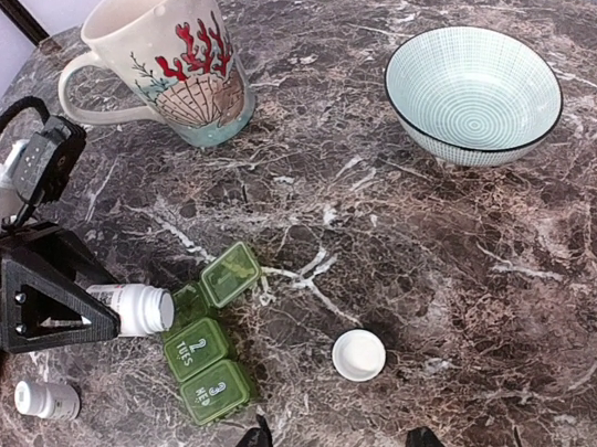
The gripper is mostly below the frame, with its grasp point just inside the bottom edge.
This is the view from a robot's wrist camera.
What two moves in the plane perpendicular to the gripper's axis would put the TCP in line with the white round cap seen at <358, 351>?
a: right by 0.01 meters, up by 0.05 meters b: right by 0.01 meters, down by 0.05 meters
b
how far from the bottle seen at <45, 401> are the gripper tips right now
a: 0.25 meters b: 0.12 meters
a
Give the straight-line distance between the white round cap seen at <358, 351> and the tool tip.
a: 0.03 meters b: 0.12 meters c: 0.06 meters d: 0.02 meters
b
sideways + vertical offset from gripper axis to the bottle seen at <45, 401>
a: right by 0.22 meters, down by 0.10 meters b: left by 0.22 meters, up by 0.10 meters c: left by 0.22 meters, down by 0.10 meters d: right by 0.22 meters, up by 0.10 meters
c
